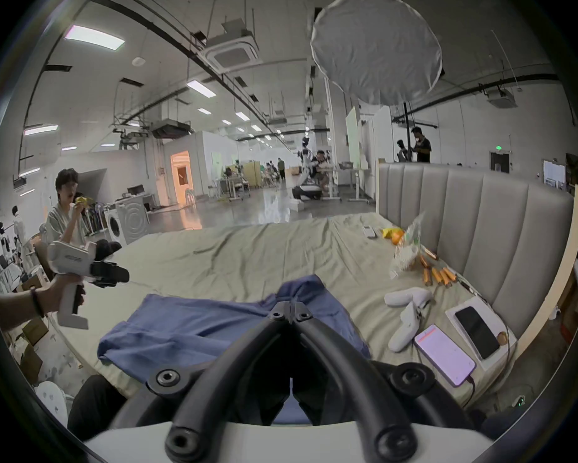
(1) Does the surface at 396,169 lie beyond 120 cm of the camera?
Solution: No.
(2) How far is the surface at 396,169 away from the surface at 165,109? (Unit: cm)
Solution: ~879.3 cm.
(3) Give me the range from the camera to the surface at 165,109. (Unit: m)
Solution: ~5.194 m.
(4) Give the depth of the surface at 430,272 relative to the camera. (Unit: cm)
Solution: ~47.4 cm.
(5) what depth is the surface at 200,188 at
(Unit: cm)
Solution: ~674.3 cm.
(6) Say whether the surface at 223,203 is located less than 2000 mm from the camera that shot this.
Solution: No.
